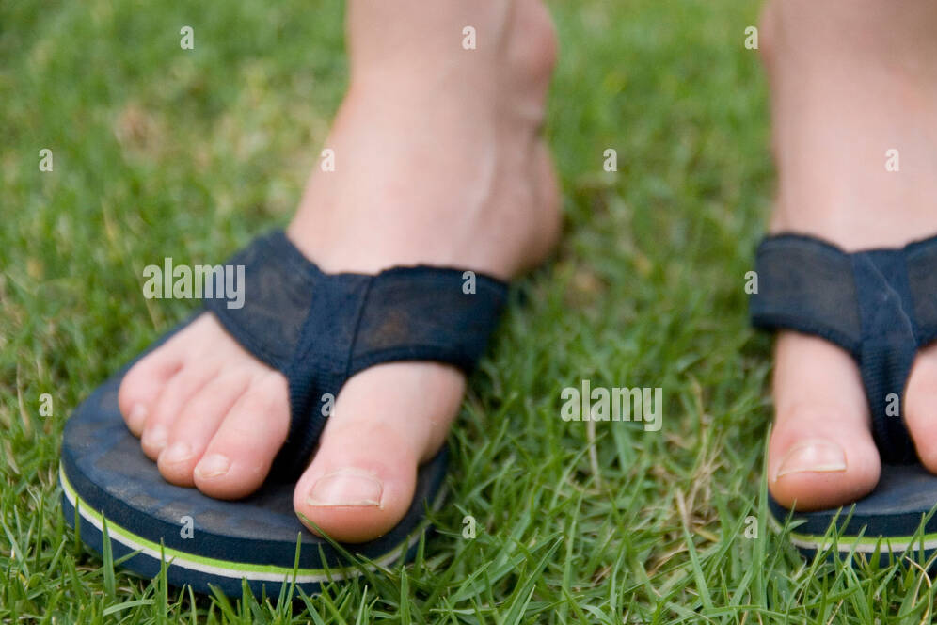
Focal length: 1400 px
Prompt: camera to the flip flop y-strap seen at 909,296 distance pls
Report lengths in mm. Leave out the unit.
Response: 317

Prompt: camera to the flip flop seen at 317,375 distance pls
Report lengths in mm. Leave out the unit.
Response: 309

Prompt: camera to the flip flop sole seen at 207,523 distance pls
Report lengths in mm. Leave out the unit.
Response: 287

